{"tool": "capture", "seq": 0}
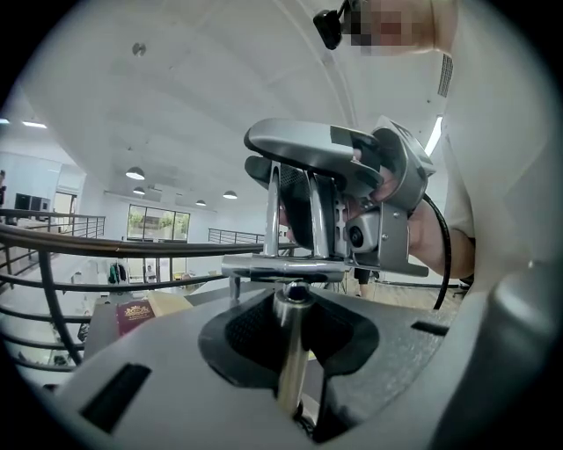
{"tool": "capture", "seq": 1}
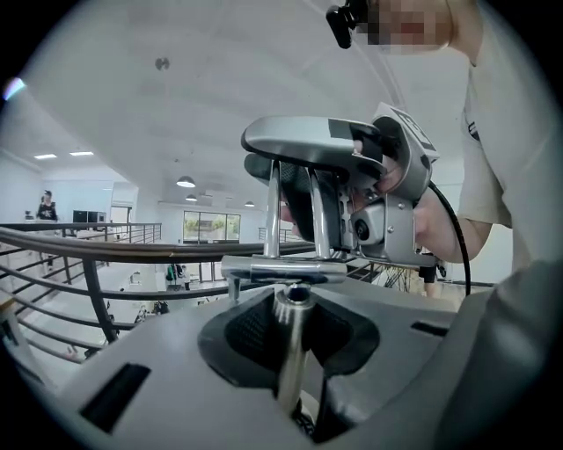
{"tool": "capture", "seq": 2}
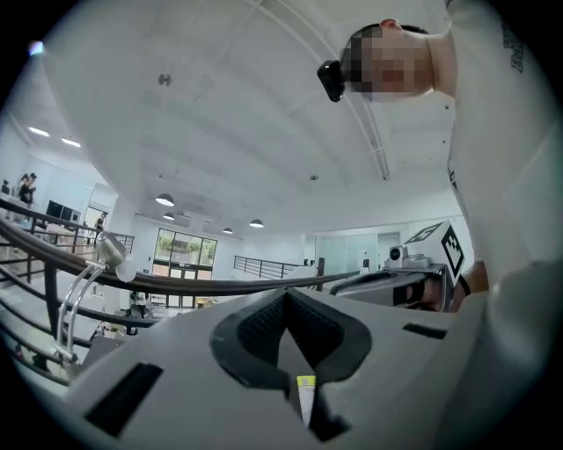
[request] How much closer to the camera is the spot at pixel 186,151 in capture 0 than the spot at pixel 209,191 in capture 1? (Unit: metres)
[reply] 2.35 metres
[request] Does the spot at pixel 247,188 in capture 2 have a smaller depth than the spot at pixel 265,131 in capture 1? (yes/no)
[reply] no
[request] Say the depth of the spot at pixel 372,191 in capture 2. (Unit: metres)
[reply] 3.45 metres
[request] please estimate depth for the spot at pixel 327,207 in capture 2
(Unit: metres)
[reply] 4.31 metres
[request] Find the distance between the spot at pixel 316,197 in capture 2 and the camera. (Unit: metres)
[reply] 4.67 metres
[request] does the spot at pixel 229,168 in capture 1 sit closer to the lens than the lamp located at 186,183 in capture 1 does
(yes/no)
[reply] no
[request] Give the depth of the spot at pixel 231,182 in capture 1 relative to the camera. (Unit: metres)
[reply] 5.92 metres
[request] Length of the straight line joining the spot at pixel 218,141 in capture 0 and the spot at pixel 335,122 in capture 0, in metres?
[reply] 3.17 metres
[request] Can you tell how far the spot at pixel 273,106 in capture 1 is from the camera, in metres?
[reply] 2.35 metres
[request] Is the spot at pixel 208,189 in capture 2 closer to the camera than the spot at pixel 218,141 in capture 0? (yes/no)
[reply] no
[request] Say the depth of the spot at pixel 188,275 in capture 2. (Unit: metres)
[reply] 6.03 metres
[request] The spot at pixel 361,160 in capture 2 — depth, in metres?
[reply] 2.96 metres
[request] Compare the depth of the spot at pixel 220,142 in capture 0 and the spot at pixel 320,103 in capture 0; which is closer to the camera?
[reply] the spot at pixel 320,103 in capture 0
